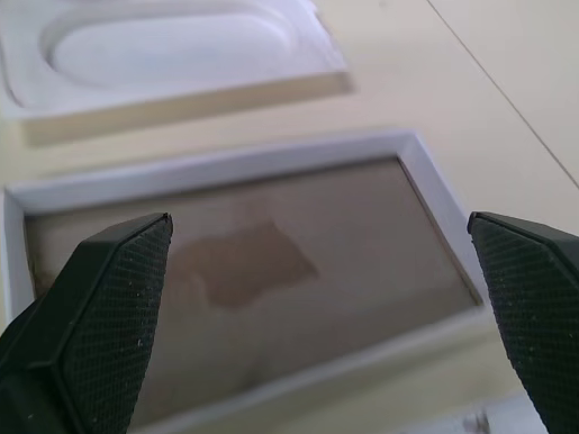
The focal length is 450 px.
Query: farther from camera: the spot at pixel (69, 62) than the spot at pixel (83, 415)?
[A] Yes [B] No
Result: A
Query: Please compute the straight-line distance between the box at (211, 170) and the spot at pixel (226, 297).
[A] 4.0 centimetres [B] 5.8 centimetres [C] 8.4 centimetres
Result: B
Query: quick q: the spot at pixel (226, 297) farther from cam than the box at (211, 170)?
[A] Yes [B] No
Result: B
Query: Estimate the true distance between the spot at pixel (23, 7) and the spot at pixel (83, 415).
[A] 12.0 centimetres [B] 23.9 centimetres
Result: B
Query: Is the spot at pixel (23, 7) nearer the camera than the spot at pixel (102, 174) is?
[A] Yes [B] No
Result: B
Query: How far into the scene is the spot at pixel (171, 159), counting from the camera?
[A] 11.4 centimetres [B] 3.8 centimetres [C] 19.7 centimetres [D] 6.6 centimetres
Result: C
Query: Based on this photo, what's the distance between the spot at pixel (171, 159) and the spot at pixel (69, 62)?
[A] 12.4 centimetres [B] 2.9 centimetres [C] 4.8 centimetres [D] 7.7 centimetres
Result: D
